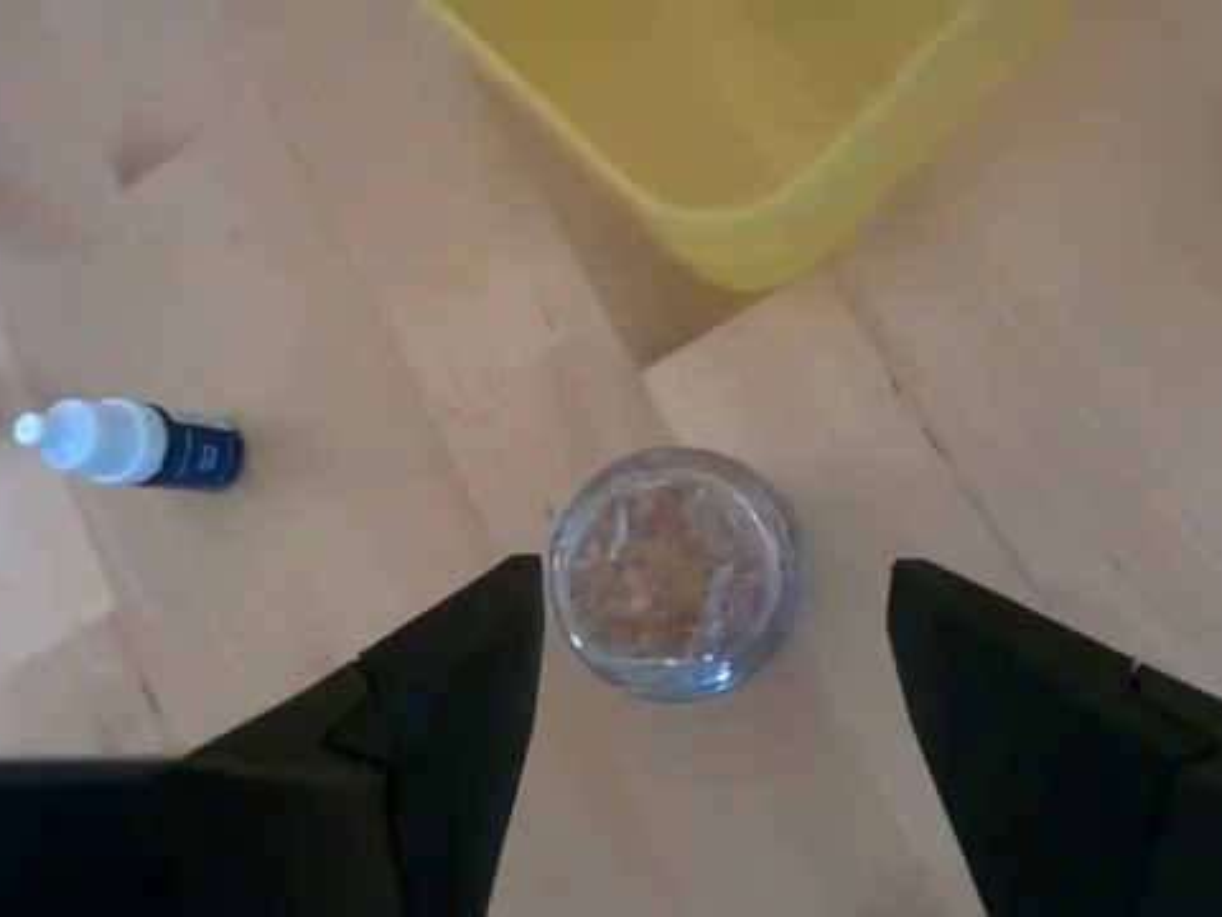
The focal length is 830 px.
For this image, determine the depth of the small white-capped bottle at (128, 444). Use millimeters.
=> 169
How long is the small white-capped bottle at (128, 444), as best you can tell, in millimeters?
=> 47
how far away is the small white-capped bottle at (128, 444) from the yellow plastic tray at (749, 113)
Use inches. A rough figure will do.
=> 6
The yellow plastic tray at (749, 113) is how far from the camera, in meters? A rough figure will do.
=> 0.18
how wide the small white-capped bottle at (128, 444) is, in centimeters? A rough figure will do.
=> 2
